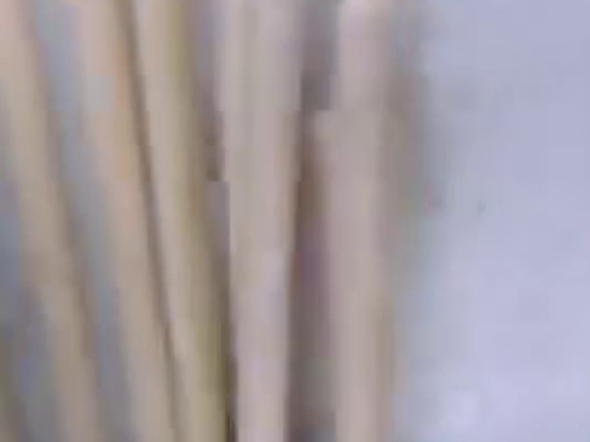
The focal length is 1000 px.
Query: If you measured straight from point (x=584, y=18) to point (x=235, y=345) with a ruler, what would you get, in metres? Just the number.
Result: 0.07
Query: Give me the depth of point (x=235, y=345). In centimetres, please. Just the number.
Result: 15
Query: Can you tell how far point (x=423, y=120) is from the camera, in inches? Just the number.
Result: 5
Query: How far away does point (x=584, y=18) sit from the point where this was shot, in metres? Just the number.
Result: 0.11
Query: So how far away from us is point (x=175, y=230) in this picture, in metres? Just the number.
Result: 0.14
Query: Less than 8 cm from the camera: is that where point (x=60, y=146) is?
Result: no
